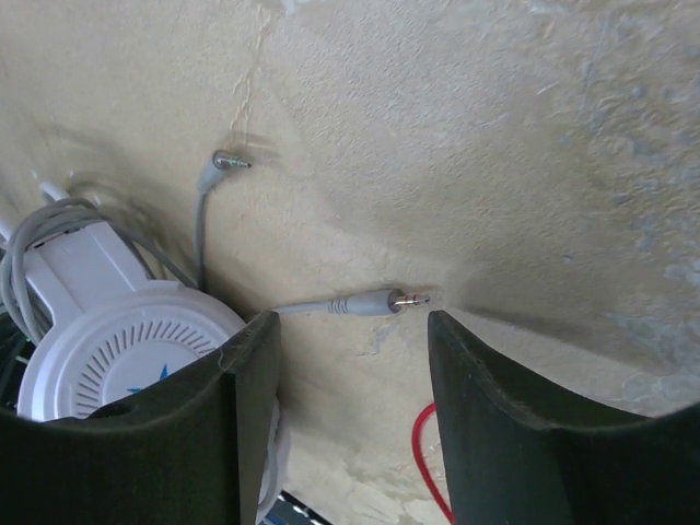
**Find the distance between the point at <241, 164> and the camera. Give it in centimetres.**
17.8 centimetres

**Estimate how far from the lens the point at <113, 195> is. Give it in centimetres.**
25.7 centimetres

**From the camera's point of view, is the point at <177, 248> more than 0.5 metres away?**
no

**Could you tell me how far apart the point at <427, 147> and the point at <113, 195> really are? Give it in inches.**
7.7 inches

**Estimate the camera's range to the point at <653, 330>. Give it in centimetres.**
11.9 centimetres

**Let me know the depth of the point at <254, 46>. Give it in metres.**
0.144 metres

